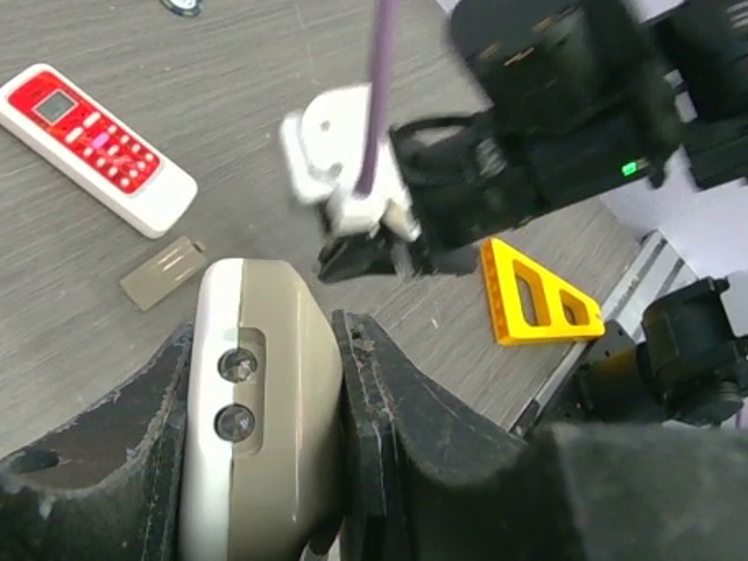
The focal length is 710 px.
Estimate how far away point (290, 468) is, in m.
0.086
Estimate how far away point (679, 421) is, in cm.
51.5
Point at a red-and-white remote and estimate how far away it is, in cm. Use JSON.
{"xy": [43, 106], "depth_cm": 44.1}
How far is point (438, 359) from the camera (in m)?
0.531
